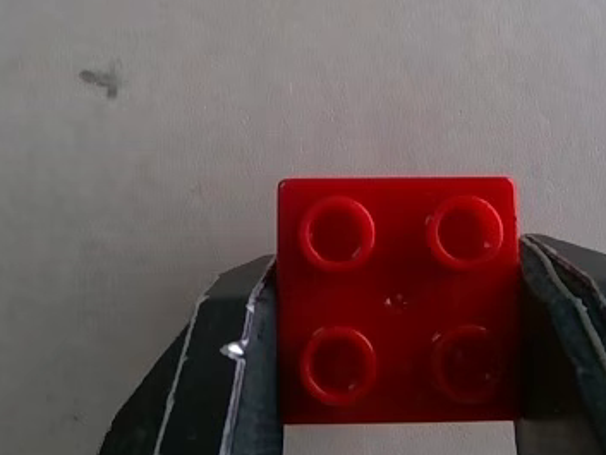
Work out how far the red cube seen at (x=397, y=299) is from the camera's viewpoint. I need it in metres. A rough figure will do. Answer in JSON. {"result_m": 0.08}
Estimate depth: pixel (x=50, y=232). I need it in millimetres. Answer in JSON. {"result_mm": 130}
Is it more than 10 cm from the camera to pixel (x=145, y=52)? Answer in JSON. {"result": true}
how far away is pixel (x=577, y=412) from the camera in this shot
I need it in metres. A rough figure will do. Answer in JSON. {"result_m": 0.06}
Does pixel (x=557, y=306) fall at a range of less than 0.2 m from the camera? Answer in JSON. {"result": true}
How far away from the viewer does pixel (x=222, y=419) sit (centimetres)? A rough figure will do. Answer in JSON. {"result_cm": 6}
